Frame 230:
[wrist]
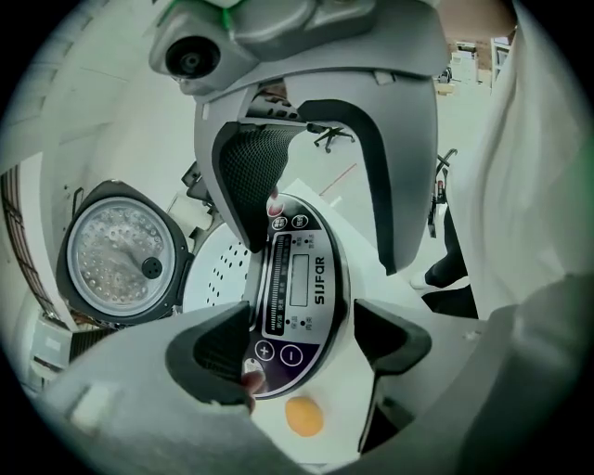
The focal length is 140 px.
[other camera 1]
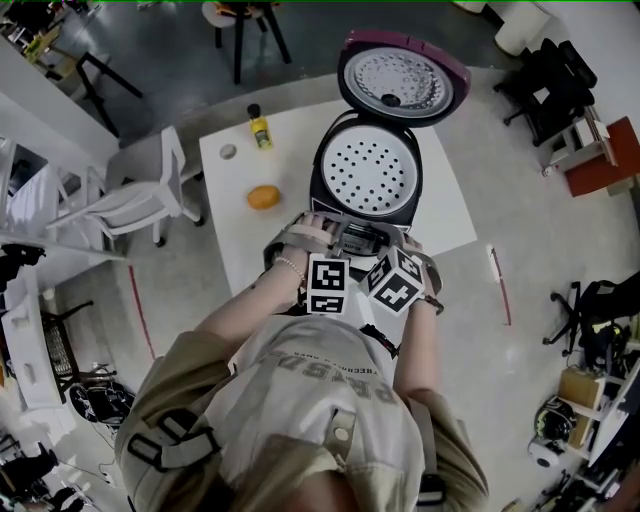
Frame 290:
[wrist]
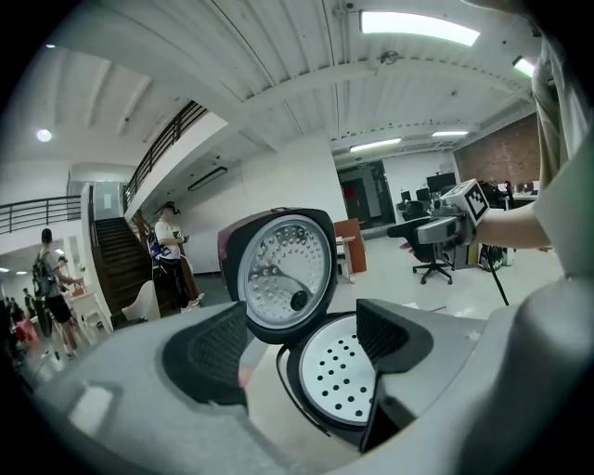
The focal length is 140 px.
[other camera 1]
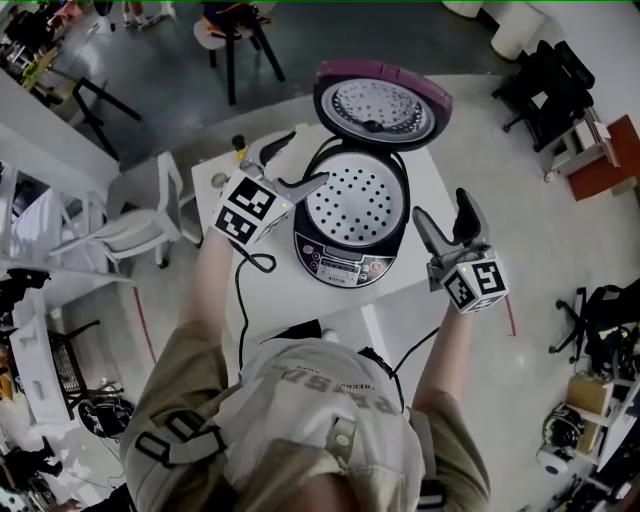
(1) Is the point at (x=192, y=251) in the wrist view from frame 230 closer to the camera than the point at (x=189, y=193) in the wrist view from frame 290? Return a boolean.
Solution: true
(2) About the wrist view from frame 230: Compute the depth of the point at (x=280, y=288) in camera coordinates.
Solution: 10.2 centimeters
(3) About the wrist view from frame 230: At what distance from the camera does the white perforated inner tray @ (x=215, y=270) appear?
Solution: 27.9 centimeters
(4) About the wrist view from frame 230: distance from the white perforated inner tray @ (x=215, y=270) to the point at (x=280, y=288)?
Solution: 24.9 centimeters
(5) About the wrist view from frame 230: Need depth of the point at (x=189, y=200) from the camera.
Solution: 193.5 centimeters
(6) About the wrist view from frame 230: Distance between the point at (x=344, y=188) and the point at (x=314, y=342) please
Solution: 149.7 centimeters
